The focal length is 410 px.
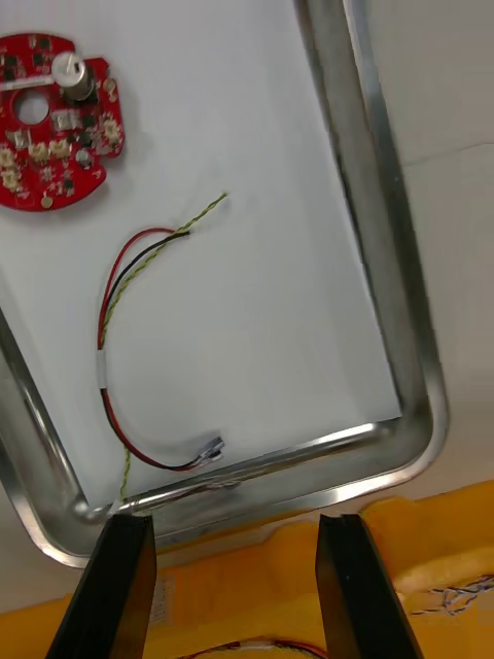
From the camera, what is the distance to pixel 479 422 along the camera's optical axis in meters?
0.268

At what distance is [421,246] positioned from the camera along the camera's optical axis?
0.241 metres

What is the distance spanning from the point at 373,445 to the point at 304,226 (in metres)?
0.143

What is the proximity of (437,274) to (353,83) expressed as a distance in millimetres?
119

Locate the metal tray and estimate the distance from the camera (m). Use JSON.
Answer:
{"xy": [413, 340], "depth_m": 0.226}

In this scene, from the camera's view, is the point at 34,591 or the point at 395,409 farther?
the point at 34,591

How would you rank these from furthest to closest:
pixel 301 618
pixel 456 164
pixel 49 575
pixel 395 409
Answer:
pixel 49 575
pixel 395 409
pixel 456 164
pixel 301 618

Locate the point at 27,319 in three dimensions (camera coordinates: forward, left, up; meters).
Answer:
(0.239, 0.125, 0.006)

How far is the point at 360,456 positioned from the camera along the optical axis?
253mm

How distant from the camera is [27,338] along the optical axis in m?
0.241

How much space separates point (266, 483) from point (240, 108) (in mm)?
222

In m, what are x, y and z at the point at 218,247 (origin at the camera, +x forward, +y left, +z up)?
(0.234, 0.011, 0.047)

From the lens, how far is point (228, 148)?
22.4 centimetres

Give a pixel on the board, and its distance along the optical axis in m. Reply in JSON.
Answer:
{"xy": [57, 124], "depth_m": 0.207}

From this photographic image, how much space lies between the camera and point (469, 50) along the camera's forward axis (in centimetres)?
22.0

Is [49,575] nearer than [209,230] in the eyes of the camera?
No

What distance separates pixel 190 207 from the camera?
0.752 feet

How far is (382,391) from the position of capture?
0.843 ft

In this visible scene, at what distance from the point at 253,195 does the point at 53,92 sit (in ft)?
0.383
